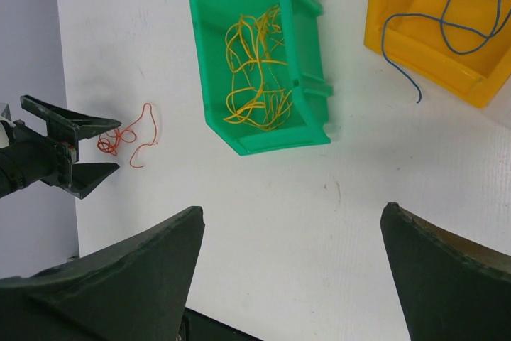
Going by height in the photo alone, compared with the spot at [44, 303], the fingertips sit higher.
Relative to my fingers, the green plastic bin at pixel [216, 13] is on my left.
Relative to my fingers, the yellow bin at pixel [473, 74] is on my right.
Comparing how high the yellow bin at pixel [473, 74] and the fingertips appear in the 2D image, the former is higher.
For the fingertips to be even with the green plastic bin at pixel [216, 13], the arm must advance 27 centimetres.
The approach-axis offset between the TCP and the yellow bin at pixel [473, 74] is 12 centimetres.
